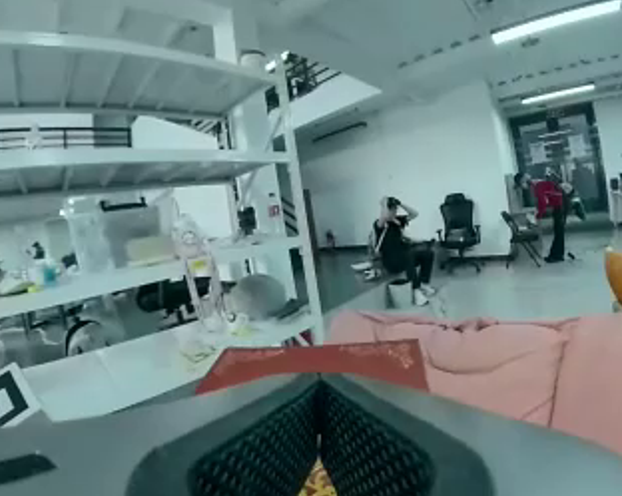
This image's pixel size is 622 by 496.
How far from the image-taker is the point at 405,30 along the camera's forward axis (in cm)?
254.7

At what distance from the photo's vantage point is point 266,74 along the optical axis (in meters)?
1.346

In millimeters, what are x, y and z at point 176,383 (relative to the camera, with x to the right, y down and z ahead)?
(-484, 493, 1007)

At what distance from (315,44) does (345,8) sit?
0.440 m

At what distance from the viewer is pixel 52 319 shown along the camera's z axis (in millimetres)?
3007

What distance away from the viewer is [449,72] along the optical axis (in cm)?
344.8

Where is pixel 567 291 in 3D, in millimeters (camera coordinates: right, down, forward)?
(2449, 472, 2353)

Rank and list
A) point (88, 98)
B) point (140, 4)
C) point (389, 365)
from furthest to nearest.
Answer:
point (140, 4) > point (88, 98) > point (389, 365)

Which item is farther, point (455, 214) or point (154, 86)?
point (455, 214)

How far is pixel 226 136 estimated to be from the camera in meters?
1.797

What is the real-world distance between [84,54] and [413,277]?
3165 millimetres

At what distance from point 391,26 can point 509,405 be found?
323.1 cm

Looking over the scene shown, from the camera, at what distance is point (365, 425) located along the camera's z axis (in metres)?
0.085

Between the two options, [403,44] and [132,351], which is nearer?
[132,351]

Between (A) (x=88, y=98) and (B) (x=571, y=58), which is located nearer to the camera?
(A) (x=88, y=98)

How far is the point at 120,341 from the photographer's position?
1.656 meters

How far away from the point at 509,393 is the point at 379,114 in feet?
16.271

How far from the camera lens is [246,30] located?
1.718 meters

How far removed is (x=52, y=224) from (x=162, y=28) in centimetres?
383.3

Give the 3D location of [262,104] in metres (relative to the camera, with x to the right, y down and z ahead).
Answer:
(-0.317, -0.903, 1.765)

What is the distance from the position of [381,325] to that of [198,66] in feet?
4.049

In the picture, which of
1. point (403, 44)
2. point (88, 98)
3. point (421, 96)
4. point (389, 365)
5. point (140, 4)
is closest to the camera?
point (389, 365)

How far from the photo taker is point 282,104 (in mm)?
1422
